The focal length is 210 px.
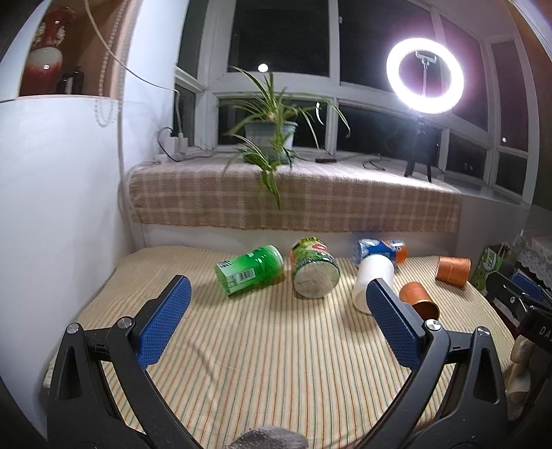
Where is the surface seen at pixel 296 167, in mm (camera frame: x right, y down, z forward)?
(48, -124, 499)

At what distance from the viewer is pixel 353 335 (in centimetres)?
27.7

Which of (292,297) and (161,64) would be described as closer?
(292,297)

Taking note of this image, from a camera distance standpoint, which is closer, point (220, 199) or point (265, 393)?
point (265, 393)

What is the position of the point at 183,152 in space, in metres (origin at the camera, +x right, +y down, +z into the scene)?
(-0.308, -0.221, 0.632)

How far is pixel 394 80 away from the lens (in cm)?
47.4

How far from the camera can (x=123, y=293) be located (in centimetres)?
31.2

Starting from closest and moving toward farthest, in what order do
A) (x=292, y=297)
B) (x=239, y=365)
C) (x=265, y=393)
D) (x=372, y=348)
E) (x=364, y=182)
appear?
(x=265, y=393) → (x=239, y=365) → (x=372, y=348) → (x=292, y=297) → (x=364, y=182)

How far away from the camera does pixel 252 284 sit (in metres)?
0.363

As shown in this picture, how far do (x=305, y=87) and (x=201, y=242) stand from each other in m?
1.001

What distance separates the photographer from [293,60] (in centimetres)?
96.5

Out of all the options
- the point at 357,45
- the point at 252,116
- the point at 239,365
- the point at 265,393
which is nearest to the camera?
the point at 265,393

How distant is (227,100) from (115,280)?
3.589 ft

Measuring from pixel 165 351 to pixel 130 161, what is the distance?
461 mm

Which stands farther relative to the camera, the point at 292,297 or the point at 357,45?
the point at 357,45

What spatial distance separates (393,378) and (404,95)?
2.270ft

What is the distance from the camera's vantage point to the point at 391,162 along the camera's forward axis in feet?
3.793

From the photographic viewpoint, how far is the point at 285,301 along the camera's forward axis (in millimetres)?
351

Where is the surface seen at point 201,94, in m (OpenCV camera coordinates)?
(-0.404, -0.674, 0.958)

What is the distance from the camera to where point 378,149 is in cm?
117.1

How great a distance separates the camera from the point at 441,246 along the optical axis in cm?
51.9

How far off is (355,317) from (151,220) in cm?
50.1

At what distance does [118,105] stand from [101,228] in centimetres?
29.6
